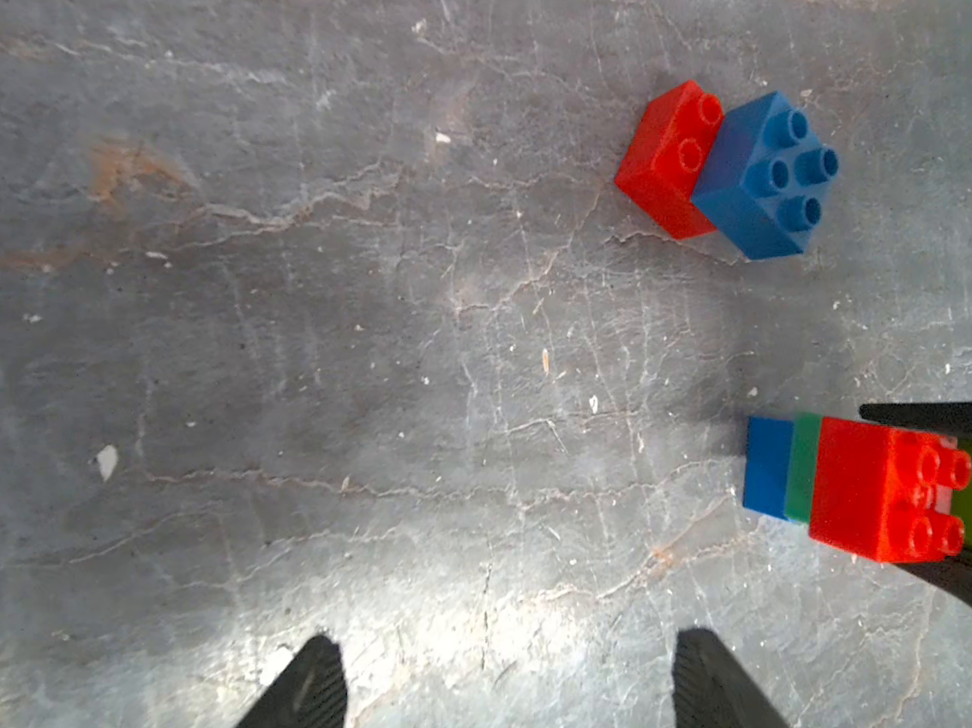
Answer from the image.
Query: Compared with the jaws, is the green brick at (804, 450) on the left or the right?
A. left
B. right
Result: B
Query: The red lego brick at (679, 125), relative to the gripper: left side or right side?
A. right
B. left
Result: A
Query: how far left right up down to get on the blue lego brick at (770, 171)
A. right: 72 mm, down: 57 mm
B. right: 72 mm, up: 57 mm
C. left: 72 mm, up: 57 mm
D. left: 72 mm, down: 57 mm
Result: B
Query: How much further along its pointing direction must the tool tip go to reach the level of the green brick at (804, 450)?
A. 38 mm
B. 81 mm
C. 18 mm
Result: B
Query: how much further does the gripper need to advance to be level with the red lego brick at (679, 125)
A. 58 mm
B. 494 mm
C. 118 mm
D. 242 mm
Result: C
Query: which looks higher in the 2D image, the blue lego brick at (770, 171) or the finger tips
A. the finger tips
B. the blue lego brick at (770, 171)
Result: B
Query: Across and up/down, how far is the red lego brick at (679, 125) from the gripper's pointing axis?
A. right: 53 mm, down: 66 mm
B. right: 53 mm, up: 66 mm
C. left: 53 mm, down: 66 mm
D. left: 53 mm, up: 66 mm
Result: B
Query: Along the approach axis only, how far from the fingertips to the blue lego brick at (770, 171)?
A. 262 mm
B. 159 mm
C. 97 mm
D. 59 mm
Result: C
